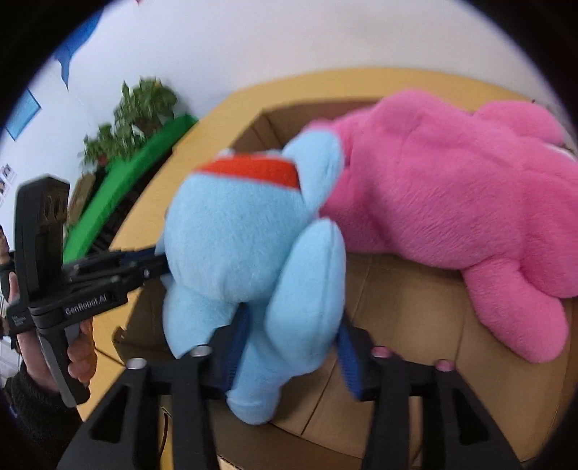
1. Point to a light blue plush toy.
[253, 253]
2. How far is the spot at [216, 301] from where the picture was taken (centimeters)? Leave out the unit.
11.9
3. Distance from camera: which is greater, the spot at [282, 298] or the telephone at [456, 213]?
not in frame
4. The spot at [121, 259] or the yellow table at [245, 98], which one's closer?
spot at [121, 259]
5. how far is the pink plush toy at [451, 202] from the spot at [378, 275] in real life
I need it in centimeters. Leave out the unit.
9.6
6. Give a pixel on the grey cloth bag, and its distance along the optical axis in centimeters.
not in view
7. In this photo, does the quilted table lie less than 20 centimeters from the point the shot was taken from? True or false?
not in view
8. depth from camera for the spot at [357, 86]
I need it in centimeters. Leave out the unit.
41.2
